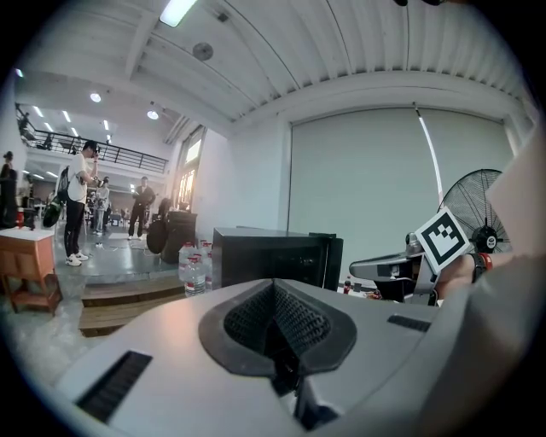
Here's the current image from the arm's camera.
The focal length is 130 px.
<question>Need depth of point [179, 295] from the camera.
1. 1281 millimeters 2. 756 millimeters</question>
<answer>1</answer>
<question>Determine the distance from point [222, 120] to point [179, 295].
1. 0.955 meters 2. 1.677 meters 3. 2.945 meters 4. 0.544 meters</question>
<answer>3</answer>
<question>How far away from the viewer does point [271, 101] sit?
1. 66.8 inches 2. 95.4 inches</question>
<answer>1</answer>
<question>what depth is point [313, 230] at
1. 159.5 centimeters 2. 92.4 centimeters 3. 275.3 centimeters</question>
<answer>1</answer>
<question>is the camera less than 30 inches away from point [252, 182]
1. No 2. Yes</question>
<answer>1</answer>
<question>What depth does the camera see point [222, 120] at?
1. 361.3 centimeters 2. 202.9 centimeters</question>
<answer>2</answer>
